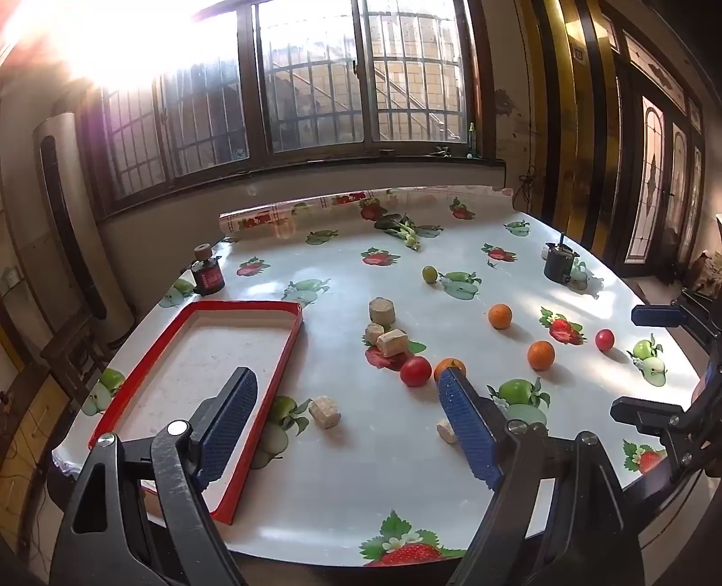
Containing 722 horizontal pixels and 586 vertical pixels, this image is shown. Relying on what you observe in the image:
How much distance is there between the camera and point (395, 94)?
1299 millimetres

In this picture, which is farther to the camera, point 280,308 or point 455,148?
point 455,148

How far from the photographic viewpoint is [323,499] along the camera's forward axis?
0.188m

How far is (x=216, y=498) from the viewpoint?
0.593 ft

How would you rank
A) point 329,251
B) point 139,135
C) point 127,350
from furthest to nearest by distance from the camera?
point 139,135 > point 329,251 > point 127,350

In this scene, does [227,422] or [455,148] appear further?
[455,148]

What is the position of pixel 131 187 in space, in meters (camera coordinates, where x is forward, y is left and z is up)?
(1.529, 1.639, 0.825)

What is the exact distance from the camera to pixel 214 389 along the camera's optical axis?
0.972 feet

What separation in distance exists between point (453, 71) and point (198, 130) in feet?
5.416

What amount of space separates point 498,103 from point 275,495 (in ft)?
5.832

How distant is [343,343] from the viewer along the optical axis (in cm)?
35.5

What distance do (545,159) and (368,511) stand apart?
176.0cm

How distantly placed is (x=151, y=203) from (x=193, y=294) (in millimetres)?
1467

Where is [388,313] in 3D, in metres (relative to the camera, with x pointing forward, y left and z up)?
(0.366, -0.055, -0.024)

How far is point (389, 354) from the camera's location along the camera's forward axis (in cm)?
31.8

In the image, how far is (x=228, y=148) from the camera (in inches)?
57.91

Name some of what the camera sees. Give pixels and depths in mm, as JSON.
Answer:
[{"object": "red-rimmed tray", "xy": [199, 356], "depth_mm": 345}, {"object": "counter", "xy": [384, 473], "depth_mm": 205}]

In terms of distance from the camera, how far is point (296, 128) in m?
1.416
